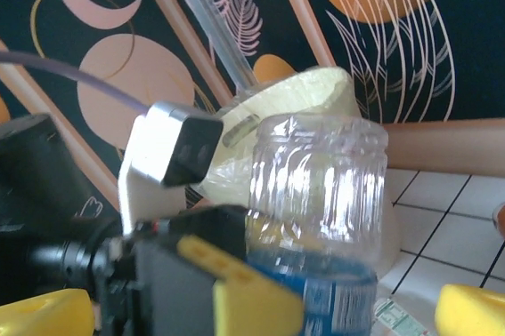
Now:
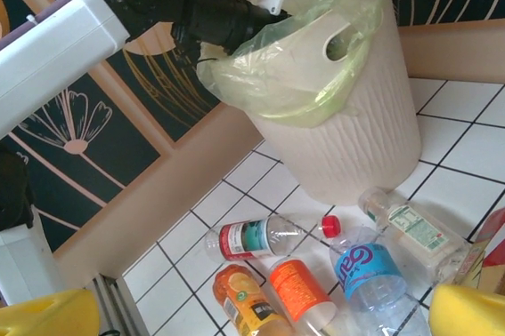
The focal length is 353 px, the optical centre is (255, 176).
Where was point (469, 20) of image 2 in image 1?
[431, 121]
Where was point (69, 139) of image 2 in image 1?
hidden
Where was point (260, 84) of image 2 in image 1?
[244, 188]
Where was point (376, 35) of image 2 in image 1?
hidden
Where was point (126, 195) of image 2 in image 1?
hidden
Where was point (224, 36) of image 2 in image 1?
moved
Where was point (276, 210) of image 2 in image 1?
hidden
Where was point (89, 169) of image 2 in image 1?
hidden
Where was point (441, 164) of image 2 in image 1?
[421, 254]
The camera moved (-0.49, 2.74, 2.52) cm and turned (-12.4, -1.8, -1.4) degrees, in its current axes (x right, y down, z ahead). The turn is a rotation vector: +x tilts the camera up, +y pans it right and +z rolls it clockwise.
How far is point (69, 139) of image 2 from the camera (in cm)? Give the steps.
In image 1: hidden, so can't triangulate
Depth by eye: about 69.0 cm
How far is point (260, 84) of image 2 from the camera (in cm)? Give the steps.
In image 1: (244, 188)
Lens distortion: small
Without the rotation = (244, 188) rotated by (12.4, 1.8, 1.4) degrees = (256, 111)
Shift in y = 111 - 84 = 27 px
Pixels from centre = 111 - 176 = -65 px
Depth = (focal length * move down - pixels from centre * move ahead) / shift = (353 * 2.74 - (-65) * 2.52) / 27 = (967.22 - (-163.8)) / 27 = 1131.02 / 27 = 41.9 cm
